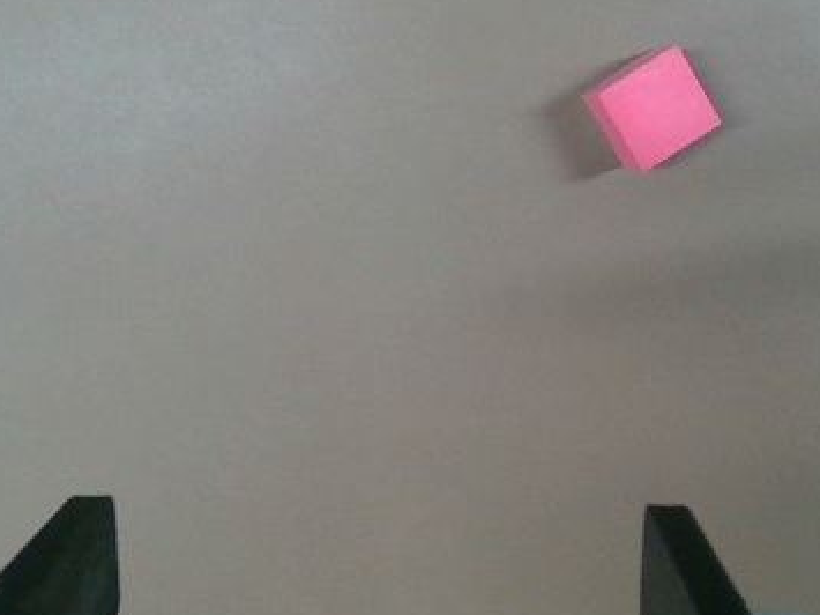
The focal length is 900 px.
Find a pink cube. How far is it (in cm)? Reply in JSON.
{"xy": [652, 112], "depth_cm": 57.1}
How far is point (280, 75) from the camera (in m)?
0.625
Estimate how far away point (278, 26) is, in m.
0.621
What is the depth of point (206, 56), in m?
0.623
